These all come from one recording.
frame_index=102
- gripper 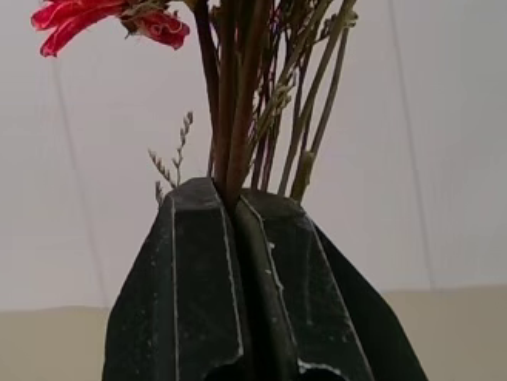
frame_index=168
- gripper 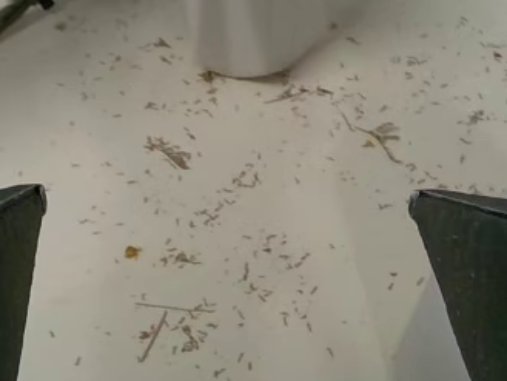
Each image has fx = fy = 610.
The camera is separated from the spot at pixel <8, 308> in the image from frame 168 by 8.3cm.
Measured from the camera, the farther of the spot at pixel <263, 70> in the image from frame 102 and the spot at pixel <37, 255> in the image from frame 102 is the spot at pixel <37, 255> in the image from frame 102.
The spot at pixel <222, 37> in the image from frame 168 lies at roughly 29.6cm from the camera.
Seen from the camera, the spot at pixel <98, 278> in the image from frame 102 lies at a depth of 77.5cm.
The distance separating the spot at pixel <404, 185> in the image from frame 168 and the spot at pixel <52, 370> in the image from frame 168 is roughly 17.5cm.
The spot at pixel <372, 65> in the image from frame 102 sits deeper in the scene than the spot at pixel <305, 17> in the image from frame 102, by 51.6cm.
